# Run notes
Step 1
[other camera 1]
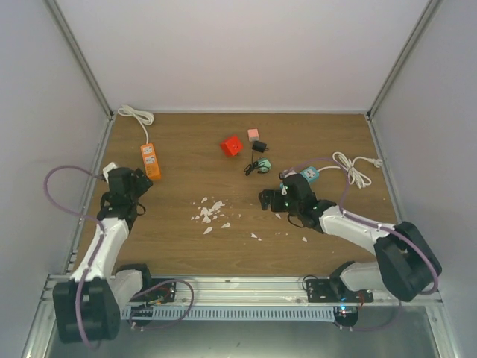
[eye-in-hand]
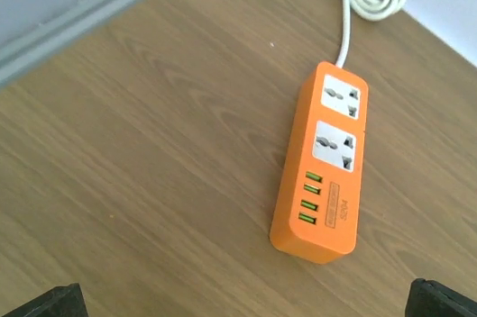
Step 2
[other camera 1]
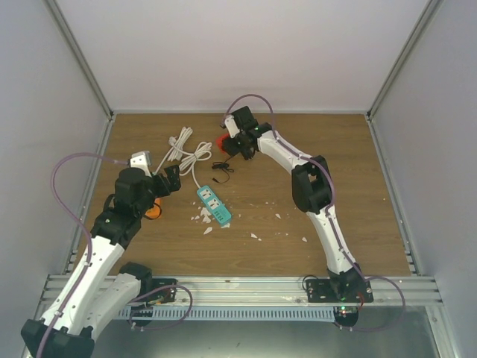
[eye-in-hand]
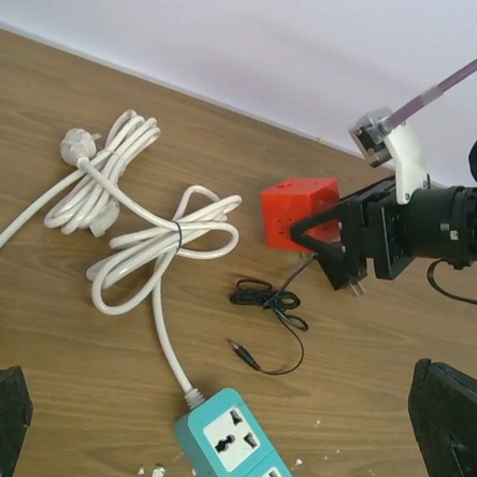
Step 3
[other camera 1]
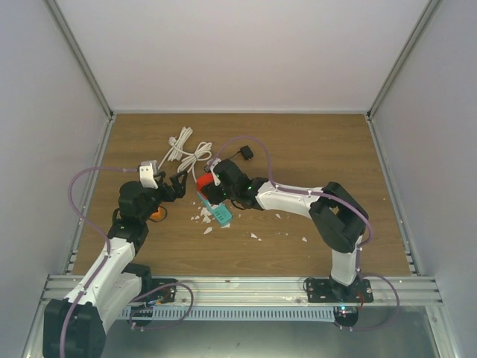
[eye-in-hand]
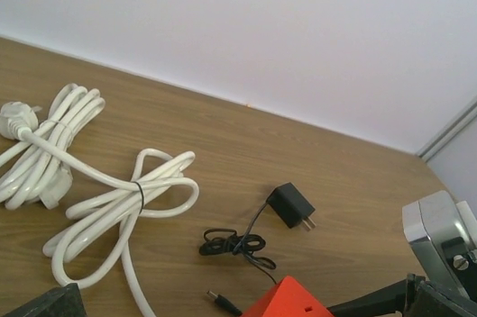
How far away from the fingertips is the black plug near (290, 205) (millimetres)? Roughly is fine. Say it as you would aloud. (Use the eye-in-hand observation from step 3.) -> three hundred thirty-four millimetres
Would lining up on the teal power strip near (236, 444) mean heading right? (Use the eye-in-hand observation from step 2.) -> yes
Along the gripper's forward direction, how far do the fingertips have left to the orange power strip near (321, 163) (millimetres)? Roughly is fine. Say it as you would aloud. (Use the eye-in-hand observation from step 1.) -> one hundred fifty-seven millimetres
